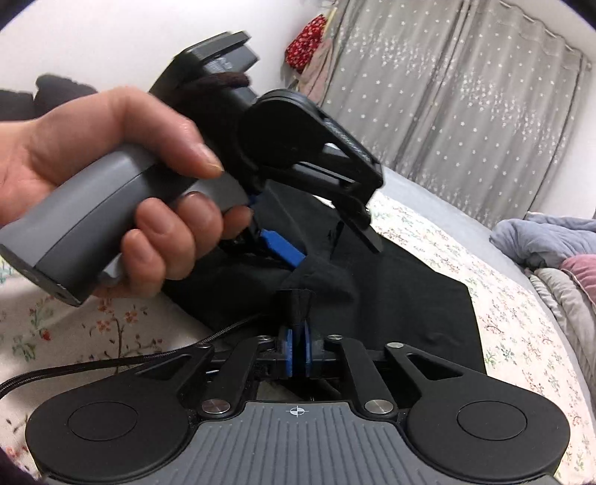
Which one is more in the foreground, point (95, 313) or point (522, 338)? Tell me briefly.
Closer: point (95, 313)
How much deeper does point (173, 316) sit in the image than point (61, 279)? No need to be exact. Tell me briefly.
Approximately 113 mm.
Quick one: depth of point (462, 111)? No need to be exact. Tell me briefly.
1705 mm.
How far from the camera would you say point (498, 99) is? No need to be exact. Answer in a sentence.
Point (498, 99) sits about 1524 mm away.
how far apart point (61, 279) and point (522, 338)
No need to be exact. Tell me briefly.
Approximately 618 mm.
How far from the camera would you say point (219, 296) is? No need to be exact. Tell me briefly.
About 207 mm.
